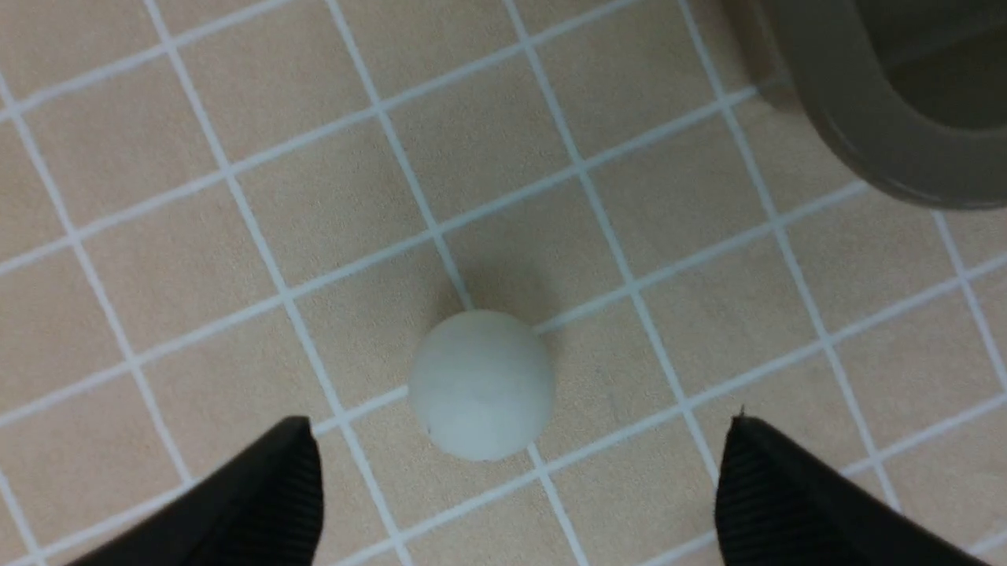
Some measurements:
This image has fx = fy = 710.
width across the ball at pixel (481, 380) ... 3.8 centimeters
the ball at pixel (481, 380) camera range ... 17.6 centimeters
